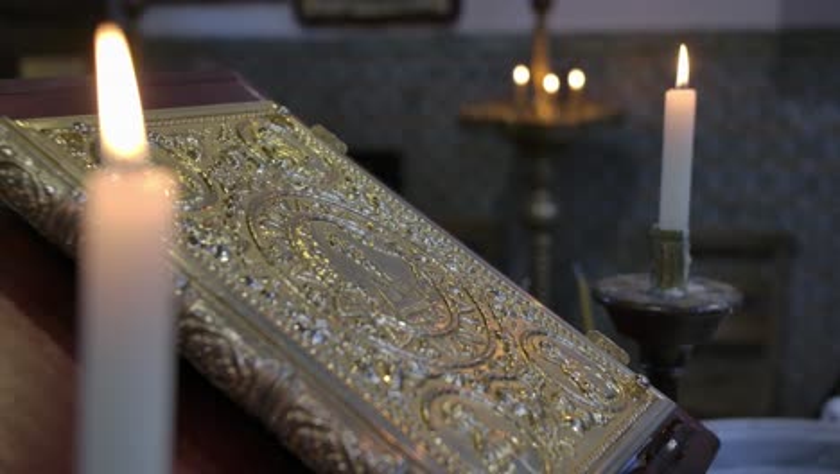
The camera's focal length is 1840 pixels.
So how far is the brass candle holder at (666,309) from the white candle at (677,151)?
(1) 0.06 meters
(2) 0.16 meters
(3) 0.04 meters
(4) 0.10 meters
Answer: (2)
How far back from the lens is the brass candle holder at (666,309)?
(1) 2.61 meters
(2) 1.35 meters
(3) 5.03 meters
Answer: (2)
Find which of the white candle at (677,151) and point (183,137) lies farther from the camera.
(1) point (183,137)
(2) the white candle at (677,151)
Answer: (2)
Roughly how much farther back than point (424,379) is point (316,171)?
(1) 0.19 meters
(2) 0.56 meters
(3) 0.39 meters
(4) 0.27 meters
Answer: (1)
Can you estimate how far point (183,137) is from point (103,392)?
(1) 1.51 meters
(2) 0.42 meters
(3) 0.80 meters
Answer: (2)
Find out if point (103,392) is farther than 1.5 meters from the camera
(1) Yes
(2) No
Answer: (2)
